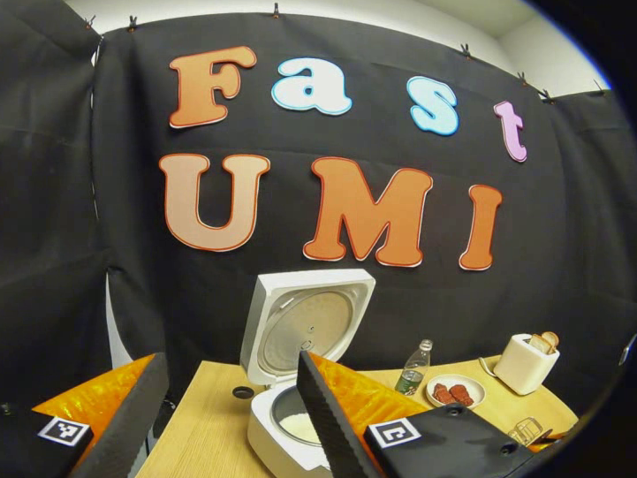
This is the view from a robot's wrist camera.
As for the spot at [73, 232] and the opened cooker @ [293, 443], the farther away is the spot at [73, 232].
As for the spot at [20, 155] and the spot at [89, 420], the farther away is the spot at [20, 155].
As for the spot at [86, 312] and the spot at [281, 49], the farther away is the spot at [281, 49].
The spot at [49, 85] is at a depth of 39.7 centimeters.
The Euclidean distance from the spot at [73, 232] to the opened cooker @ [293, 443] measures 81.9 centimeters.
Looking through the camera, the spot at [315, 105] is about 74.8 centimeters away.
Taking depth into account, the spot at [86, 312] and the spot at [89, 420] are 84.3 centimeters apart.
